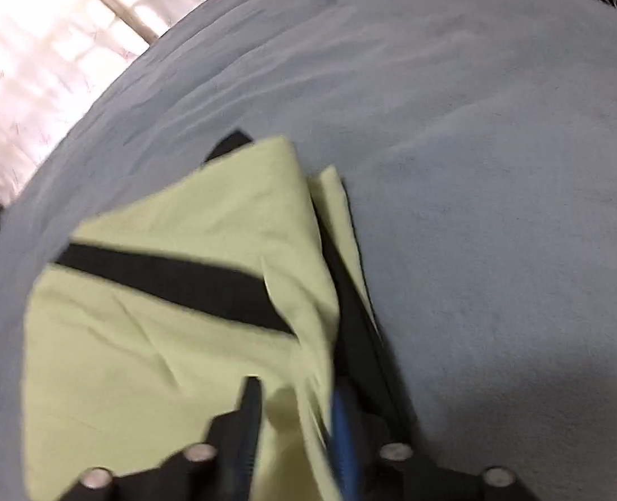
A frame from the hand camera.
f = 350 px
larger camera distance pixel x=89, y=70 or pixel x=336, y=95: pixel x=89, y=70
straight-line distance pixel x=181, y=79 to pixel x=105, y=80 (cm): 85.6
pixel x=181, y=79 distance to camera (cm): 47.6
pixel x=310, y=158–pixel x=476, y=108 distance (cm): 10.9
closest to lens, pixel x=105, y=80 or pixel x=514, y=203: pixel x=514, y=203
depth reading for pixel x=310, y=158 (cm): 21.7
